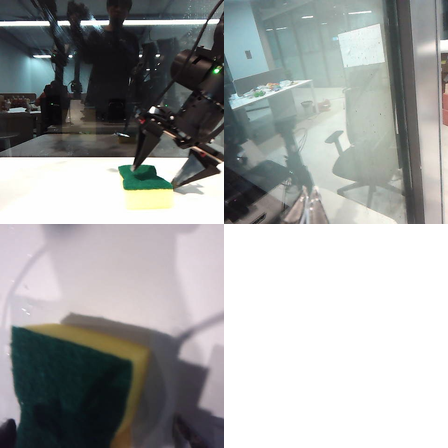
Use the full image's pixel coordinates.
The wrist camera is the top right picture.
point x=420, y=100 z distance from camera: 76.1 centimetres
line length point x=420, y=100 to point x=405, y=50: 18.7 centimetres
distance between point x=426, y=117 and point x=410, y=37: 31.7 centimetres
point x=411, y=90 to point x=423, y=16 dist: 24.1 centimetres
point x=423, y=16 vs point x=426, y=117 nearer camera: point x=423, y=16
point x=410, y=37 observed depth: 67.0 centimetres
